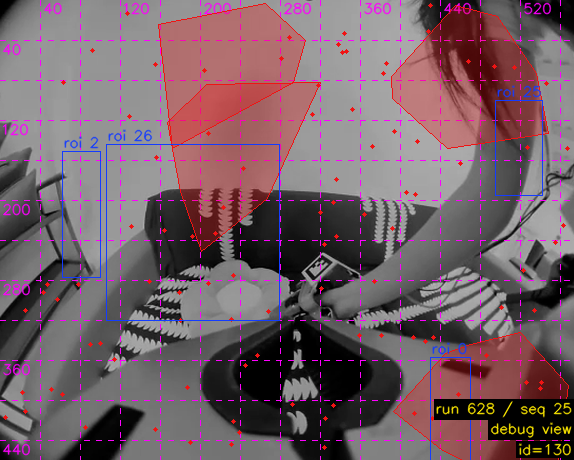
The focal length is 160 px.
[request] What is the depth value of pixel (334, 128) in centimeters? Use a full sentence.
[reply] Pixel (334, 128) is at a depth of 50.6 centimetres.
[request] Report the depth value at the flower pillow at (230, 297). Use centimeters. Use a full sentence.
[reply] The distance from the camera to the flower pillow at (230, 297) is 39.6 centimetres.
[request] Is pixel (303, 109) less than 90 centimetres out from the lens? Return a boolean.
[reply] true
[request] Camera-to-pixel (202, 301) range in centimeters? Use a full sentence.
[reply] The camera depth at pixel (202, 301) is 36.8 centimetres.
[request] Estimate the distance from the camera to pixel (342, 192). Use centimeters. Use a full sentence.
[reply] Looking through the camera, pixel (342, 192) is about 61.2 centimetres away.
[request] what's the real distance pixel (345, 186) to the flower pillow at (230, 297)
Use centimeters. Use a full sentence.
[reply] As the crow flies, pixel (345, 186) to the flower pillow at (230, 297) is 56.4 centimetres.
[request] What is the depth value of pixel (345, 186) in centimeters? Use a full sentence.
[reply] The depth of pixel (345, 186) is 60.5 centimetres.
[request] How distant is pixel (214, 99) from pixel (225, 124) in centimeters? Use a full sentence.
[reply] The real-world distance between pixel (225, 124) and pixel (214, 99) is approximately 9.5 centimetres.
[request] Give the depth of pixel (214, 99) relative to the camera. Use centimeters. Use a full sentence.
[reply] Pixel (214, 99) sits 41.4 centimetres from the camera.
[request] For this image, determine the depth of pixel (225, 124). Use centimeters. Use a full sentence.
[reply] Pixel (225, 124) has a depth from the camera of 45.7 centimetres.
